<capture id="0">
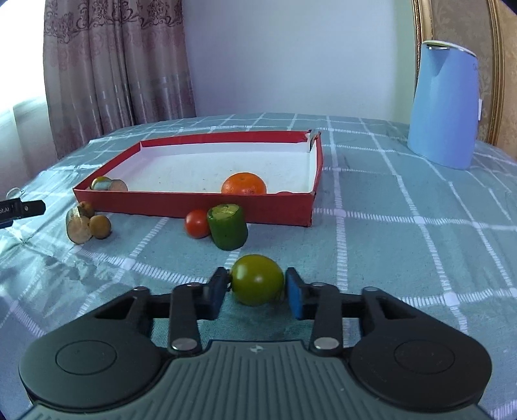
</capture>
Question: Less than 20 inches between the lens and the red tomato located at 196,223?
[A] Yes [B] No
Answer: [A] Yes

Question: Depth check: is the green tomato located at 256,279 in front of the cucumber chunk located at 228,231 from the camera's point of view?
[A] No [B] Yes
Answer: [B] Yes

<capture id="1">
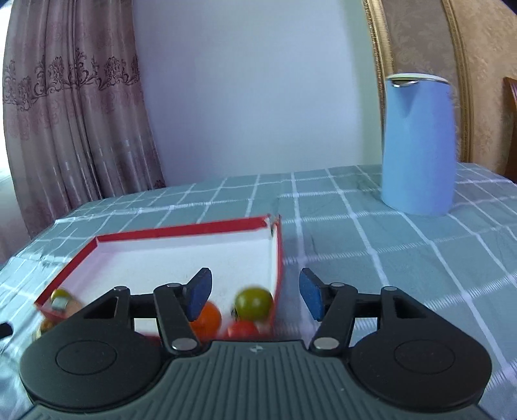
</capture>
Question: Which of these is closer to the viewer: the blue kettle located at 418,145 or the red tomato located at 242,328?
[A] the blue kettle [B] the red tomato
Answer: [B] the red tomato

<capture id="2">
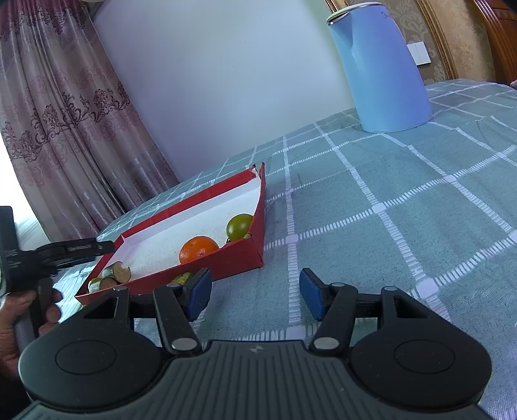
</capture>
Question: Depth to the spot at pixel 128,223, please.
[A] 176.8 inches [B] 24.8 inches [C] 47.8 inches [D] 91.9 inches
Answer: [B] 24.8 inches

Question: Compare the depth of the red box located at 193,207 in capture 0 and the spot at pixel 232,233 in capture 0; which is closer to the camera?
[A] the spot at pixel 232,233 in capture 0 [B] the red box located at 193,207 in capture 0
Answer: [A] the spot at pixel 232,233 in capture 0

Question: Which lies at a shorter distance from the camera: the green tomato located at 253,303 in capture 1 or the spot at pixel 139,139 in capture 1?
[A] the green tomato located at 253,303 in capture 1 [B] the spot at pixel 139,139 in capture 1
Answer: [A] the green tomato located at 253,303 in capture 1

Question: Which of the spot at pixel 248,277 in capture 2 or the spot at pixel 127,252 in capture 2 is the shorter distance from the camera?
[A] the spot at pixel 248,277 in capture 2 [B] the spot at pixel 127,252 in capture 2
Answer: [A] the spot at pixel 248,277 in capture 2

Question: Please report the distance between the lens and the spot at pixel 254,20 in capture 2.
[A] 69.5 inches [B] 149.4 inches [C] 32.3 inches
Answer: [C] 32.3 inches

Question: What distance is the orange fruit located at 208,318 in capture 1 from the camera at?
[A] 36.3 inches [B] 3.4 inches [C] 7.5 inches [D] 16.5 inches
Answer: [C] 7.5 inches

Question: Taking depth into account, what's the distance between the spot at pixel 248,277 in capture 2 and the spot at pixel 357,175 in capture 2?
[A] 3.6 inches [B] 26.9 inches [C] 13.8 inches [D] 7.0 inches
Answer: [D] 7.0 inches

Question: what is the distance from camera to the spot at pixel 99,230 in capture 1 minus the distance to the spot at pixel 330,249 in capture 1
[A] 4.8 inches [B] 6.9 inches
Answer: [B] 6.9 inches

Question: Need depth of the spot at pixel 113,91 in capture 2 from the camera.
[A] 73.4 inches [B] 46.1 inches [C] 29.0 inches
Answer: [B] 46.1 inches

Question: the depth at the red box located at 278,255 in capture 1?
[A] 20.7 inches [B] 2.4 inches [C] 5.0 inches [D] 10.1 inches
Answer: [D] 10.1 inches

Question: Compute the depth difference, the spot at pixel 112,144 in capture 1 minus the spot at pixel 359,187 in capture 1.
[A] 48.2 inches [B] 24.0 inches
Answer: [B] 24.0 inches

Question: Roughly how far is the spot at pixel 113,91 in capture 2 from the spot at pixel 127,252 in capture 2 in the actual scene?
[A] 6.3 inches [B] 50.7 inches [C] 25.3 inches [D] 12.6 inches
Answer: [B] 50.7 inches

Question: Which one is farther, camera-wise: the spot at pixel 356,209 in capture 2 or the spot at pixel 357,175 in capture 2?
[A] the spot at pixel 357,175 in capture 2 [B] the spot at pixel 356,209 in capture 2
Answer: [A] the spot at pixel 357,175 in capture 2

